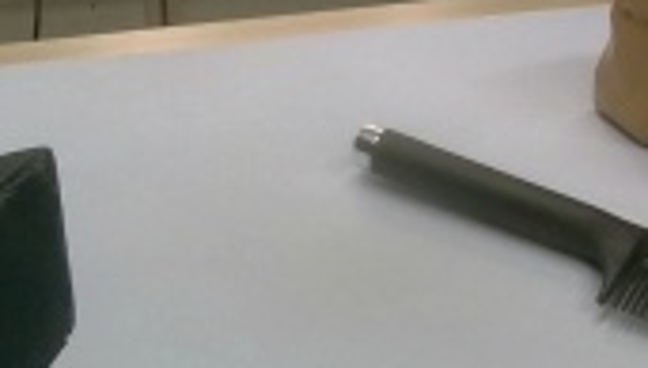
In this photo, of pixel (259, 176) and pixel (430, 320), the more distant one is pixel (259, 176).
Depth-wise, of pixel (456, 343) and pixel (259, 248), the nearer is pixel (456, 343).
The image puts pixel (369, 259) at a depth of twenty-nine centimetres.
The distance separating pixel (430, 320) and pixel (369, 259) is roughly four centimetres.
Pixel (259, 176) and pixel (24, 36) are one hundred twenty-seven centimetres apart.
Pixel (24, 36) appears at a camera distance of one hundred forty-seven centimetres.
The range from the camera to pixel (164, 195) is thirty-two centimetres.
